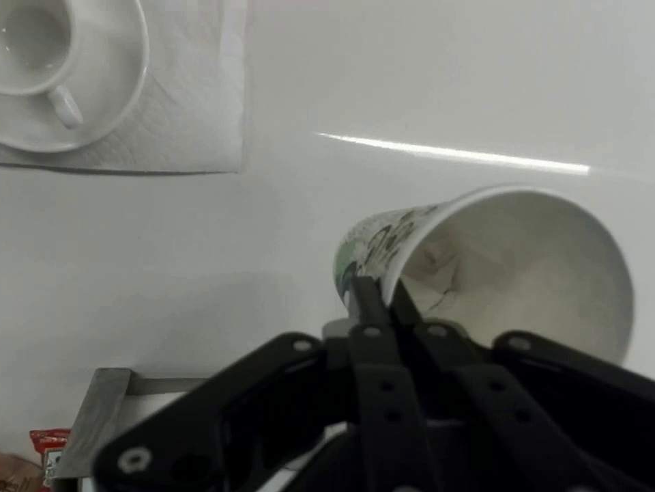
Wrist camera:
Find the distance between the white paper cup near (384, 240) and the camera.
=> approximately 18.2 centimeters
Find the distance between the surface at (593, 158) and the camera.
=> approximately 37.2 centimeters
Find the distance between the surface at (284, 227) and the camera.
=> approximately 33.4 centimeters
